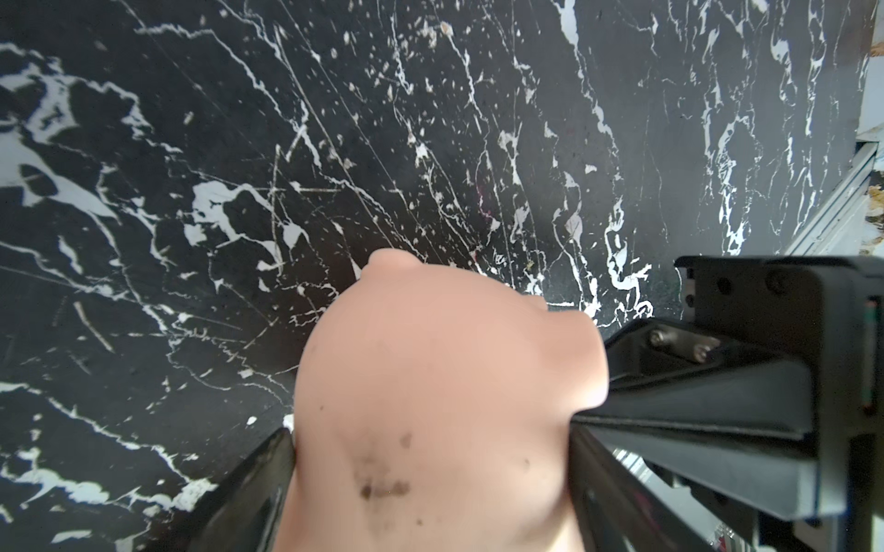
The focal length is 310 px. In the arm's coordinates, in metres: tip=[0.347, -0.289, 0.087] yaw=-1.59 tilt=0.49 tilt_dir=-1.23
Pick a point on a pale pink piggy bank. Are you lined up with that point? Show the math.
Pale pink piggy bank: pixel (446, 378)
Spot straight below the gripper: (432, 445)
Offset right in the image ≈ 0.001 m
Offset up in the image ≈ 0.027 m
Image right, in the arm's axes = (cos(yaw), sin(yaw)) = (cos(-1.59), sin(-1.59)) = (-0.019, -1.000)
Image up, in the arm's axes = (-sin(yaw), cos(yaw)) = (1.000, -0.019)
Move = offset right × image right + offset up × image up = 0.001 × (-0.019, -1.000) + 0.027 × (1.000, -0.019) = (0.027, -0.002) m
Target = tip + move = (0.347, -0.289) + (0.027, -0.002) = (0.374, -0.291) m
Distance to move = √(0.027² + (-0.002)²) = 0.027 m
Lined up (within 0.02 m)? 0.027 ≥ 0.02, so no
